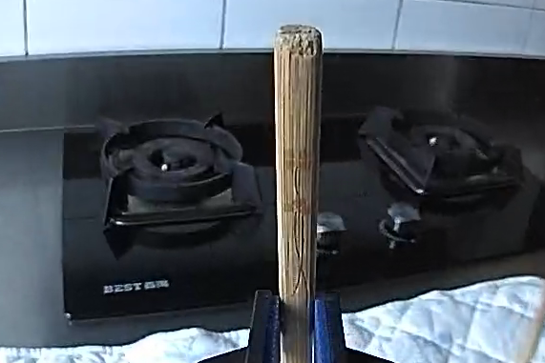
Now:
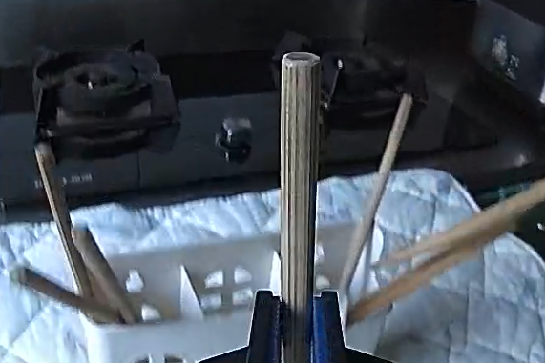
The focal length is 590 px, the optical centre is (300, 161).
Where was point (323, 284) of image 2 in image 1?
out of view
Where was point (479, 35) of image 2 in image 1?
out of view
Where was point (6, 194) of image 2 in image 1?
[72, 300]
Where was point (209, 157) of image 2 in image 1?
hidden
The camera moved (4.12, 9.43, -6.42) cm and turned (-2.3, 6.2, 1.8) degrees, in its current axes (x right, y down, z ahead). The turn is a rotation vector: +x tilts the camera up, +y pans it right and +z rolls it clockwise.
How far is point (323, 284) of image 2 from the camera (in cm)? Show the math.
Match in image 1: out of view, so can't triangulate
Depth ≈ 39.5 cm
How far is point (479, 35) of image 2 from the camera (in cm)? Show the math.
Match in image 1: out of view, so can't triangulate
Depth ≈ 108.7 cm
